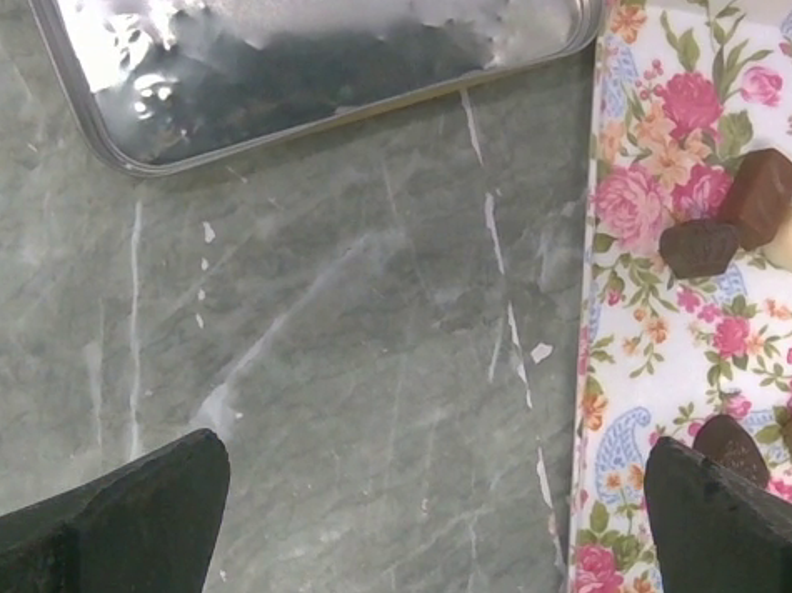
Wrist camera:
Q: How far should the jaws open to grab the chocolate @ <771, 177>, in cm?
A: 2.3 cm
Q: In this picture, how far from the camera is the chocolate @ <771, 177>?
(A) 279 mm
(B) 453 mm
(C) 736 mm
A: A
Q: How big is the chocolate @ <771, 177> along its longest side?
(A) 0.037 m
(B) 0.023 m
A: A
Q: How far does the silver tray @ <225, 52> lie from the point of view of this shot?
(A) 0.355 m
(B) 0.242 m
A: B
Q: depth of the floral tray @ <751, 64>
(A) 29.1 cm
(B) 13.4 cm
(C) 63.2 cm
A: A
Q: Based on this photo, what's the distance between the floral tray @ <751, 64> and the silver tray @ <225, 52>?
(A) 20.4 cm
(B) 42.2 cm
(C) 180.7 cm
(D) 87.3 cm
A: A
